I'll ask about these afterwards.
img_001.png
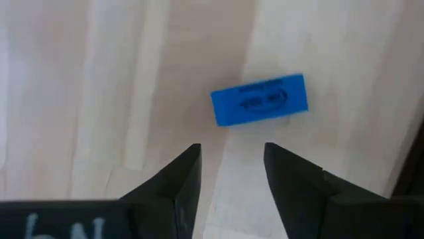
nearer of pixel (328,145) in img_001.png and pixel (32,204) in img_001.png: pixel (32,204) in img_001.png
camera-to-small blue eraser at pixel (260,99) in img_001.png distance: 0.113 meters
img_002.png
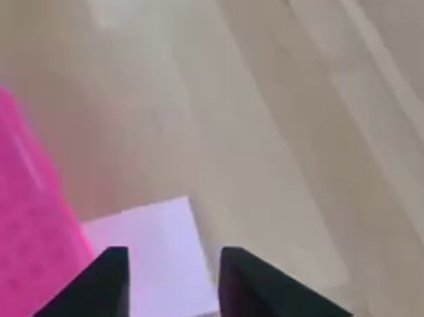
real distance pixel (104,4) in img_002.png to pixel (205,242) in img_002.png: 0.214 meters
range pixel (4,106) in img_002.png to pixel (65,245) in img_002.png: 0.122 meters
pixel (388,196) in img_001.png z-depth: 0.121 meters
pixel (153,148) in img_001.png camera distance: 0.130 meters
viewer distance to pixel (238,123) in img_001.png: 0.116 meters
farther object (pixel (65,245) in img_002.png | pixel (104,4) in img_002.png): pixel (104,4) in img_002.png
